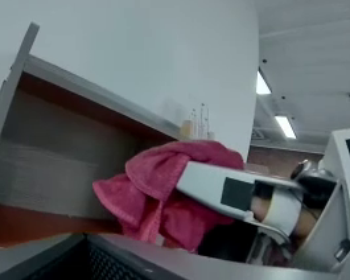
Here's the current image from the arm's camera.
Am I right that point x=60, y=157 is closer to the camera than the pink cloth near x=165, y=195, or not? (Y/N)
N
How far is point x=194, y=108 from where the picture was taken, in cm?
54.1
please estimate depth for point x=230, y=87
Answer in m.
0.819
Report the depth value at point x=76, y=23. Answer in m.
0.322
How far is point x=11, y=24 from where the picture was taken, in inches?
8.9
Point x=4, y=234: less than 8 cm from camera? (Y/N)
N
